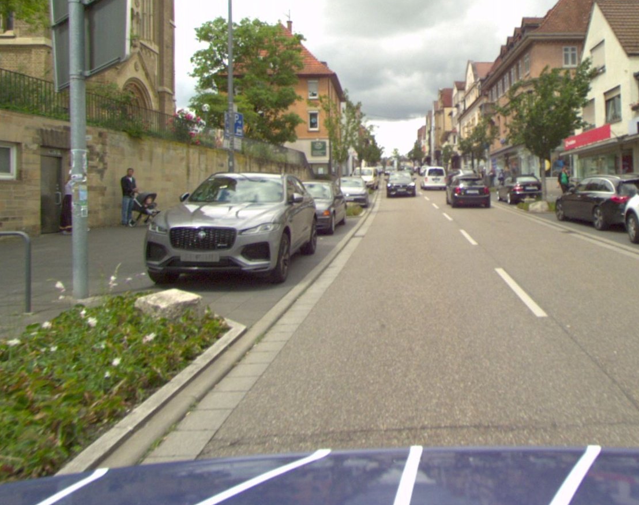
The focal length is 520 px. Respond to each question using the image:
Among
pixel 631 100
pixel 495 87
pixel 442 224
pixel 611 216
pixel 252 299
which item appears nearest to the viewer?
pixel 252 299

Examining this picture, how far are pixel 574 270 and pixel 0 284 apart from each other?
9.02 metres

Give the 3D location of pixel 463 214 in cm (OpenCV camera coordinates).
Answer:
(534, -135, 1849)

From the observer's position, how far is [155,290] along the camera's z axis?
26.8ft

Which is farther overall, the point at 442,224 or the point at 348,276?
the point at 442,224

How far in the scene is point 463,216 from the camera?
17.7m

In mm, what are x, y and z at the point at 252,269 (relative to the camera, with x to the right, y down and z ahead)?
(-810, 202, 7492)

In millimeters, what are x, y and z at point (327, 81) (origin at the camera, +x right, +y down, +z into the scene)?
(1138, -17170, 52085)

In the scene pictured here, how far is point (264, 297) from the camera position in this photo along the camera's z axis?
7.86 m

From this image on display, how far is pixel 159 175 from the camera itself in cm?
1915

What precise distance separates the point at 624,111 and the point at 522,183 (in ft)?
20.1

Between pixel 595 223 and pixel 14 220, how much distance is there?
14155mm

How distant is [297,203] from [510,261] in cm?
390

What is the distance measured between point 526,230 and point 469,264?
5519 mm

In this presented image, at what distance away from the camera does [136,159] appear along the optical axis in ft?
58.6

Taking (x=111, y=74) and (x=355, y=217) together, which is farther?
(x=355, y=217)

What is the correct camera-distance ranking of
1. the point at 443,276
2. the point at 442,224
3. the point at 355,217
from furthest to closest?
the point at 355,217
the point at 442,224
the point at 443,276

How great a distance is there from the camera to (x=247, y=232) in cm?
749

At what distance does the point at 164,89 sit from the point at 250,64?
46.5ft

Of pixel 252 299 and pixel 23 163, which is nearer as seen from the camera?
pixel 252 299

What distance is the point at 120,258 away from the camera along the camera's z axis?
454 inches

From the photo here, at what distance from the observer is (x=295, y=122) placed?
142 ft

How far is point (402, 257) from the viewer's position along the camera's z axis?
10694 mm
